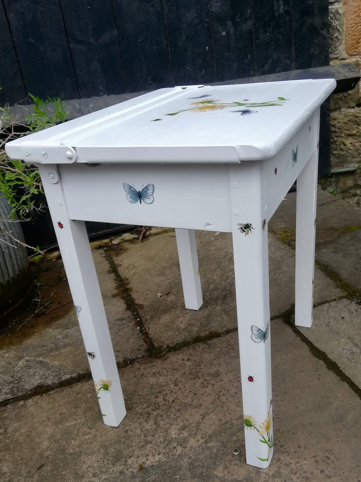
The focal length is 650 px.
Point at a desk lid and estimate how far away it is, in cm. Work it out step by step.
Location: (183, 126)
Endpoints: (7, 151), (330, 93)
Size in the image = √((330 - 7)² + (151 - 93)²) = 328 px
Actual size ≈ 62.2 cm
Distance from the camera = focal length × actual size / size in the image = 650 × 62.2 / 328 = 123.3 cm
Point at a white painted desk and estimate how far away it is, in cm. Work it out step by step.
Location: (190, 194)
Endpoints: (176, 87), (251, 463)
Size in the image = √((251 - 176)² + (463 - 87)²) = 383 px
Actual size ≈ 73.3 cm
Distance from the camera = focal length × actual size / size in the image = 650 × 73.3 / 383 = 124.4 cm
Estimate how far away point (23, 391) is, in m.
1.66
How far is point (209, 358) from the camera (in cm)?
168.1
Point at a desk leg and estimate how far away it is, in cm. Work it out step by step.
Location: (253, 308)
Endpoints: (246, 164), (261, 467)
Size in the image = √((261 - 246)² + (467 - 164)²) = 303 px
Actual size ≈ 56.5 cm
Distance from the camera = focal length × actual size / size in the image = 650 × 56.5 / 303 = 121.2 cm
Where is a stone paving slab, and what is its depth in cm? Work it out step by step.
Location: (215, 281)
Endpoints: (129, 285), (333, 283)
Size in the image = √((333 - 129)² + (285 - 283)²) = 204 px
Actual size ≈ 64.9 cm
Distance from the camera = focal length × actual size / size in the image = 650 × 64.9 / 204 = 206.8 cm
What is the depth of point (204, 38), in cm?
242.7
